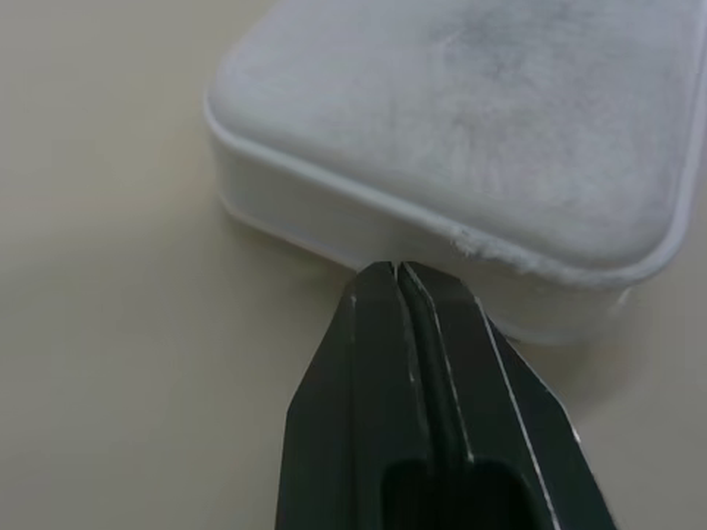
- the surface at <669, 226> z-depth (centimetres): 9.0
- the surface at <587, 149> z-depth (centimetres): 9.5
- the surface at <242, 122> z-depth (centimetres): 9.7
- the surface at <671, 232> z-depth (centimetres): 9.0
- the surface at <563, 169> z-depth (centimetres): 9.2
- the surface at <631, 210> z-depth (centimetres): 8.9
